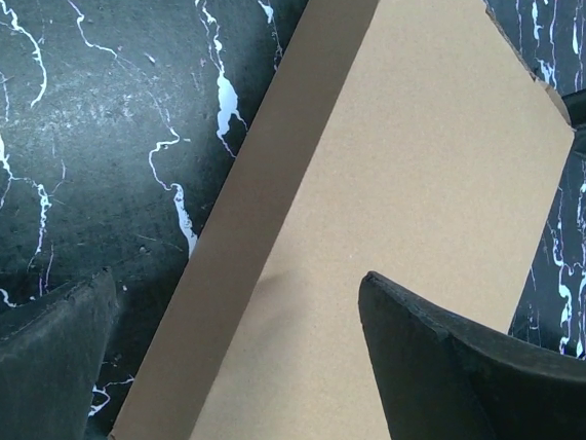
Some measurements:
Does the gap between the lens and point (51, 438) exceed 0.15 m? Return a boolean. False
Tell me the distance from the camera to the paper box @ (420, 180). 0.209 m
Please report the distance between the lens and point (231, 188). 0.206 m
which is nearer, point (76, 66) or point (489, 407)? Point (489, 407)
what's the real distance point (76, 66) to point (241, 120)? 0.080 m
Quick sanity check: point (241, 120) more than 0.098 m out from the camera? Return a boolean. True
